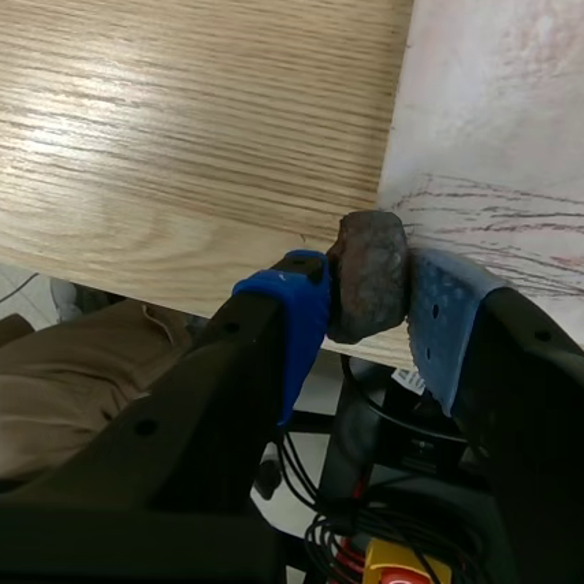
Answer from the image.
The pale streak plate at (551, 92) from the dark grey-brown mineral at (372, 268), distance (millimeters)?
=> 59 mm
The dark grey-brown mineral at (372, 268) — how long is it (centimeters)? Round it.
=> 3 cm
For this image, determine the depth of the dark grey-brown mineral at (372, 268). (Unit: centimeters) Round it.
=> 14 cm
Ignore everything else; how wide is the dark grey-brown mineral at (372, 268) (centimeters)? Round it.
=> 2 cm
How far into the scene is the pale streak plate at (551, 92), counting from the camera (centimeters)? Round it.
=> 10 cm
